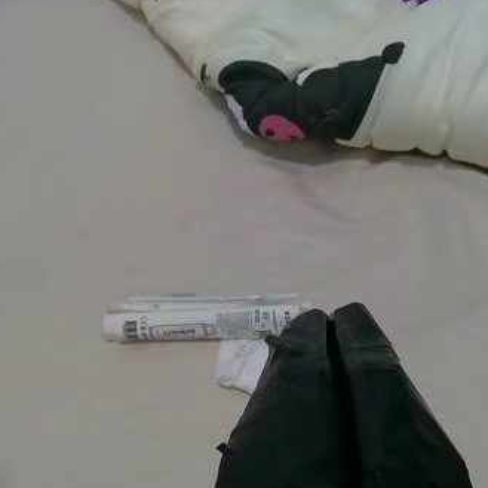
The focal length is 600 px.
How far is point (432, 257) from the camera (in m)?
0.417
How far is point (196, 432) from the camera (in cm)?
36.0
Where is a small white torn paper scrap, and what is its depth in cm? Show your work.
Location: (242, 358)
Edges: (236, 389), (246, 340)
Size in pixels = √((246 - 236)² + (389 - 340)²) = 50 px
Physical size ≈ 3.3 cm
Distance = focal length × physical size / size in pixels = 600 × 3.3 / 50 = 39.6 cm
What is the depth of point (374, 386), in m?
0.075
